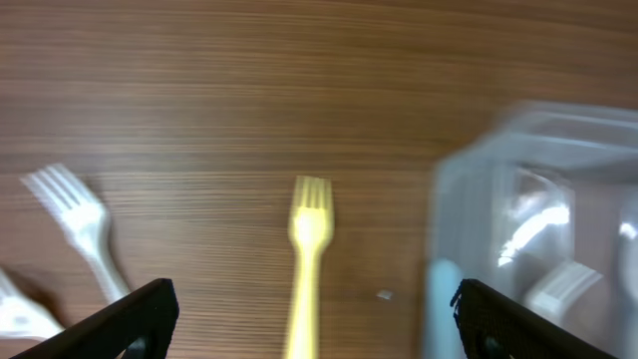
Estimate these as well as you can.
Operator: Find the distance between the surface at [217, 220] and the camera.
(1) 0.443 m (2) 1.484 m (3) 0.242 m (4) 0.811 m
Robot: 3
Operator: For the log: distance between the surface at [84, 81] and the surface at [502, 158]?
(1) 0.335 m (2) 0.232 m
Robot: 1
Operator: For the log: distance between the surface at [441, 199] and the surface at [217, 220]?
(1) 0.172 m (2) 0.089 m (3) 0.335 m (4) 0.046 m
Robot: 1
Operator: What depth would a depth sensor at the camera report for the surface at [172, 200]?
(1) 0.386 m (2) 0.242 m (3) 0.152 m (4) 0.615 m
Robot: 2
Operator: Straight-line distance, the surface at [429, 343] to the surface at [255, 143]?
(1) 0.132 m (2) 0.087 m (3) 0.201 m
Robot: 3
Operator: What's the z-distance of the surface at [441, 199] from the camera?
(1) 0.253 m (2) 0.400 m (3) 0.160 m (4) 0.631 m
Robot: 1
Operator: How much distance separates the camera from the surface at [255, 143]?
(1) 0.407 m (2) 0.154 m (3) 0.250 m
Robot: 3
